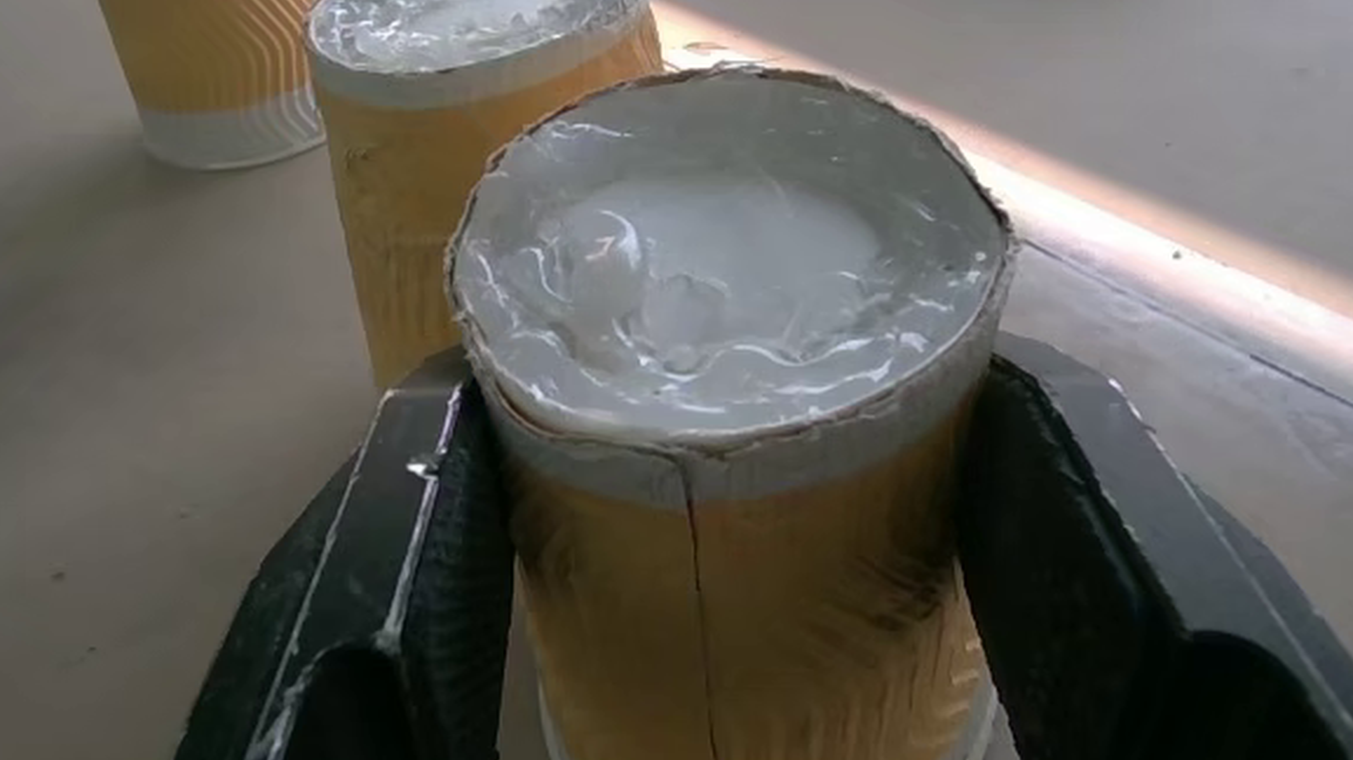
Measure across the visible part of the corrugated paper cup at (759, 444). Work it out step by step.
True span ≈ 3.9 cm
Edge pixels: (505, 444), (955, 444)
Apparent span = 955 - 505 = 450 px
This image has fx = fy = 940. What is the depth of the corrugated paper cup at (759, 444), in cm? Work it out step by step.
Depth = focal length · true span / apparent span = 940 · 3.9 / 450 = 8.1 cm
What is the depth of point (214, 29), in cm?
25.3
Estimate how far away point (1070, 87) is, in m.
0.252
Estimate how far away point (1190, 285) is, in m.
0.188
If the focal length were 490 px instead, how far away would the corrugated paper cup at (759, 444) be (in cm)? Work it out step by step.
Depth = focal length · true span / apparent span = 490 · 3.9 / 450 = 4.2 cm
